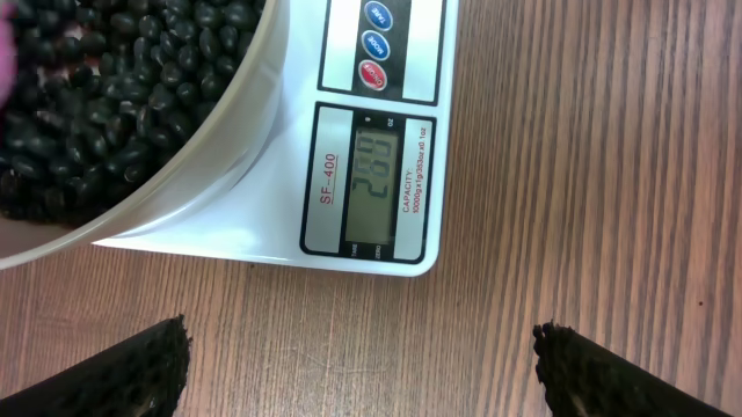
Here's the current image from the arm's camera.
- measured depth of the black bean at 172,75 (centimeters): 12.9
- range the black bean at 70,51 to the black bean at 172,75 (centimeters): 5.2
